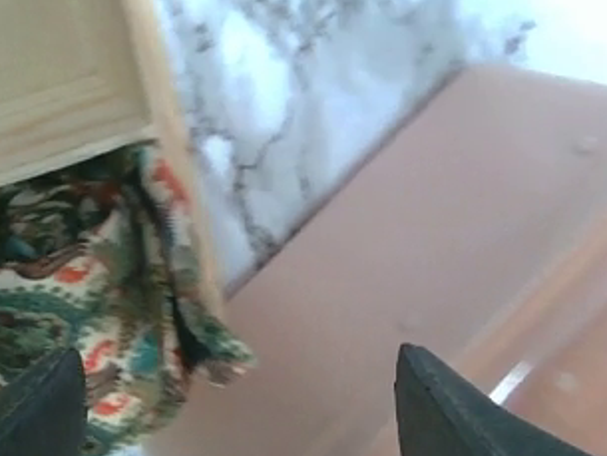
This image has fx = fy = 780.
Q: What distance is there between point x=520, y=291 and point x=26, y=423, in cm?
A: Roughly 12.9 cm in a straight line.
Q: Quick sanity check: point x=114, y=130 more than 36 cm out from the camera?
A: No.
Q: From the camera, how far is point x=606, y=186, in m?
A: Close to 0.204 m.
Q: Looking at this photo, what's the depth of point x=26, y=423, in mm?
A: Maybe 106 mm.
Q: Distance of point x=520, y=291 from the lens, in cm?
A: Around 19.6 cm.
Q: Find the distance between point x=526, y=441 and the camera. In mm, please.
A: About 95 mm from the camera.
